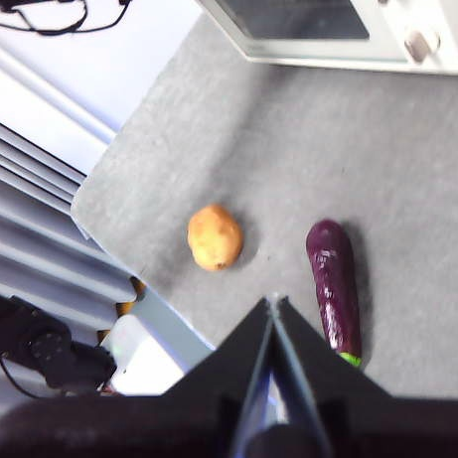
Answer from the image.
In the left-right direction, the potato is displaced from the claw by 72 mm left.
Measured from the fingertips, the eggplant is 297 mm away.
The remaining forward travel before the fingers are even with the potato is 365 mm.
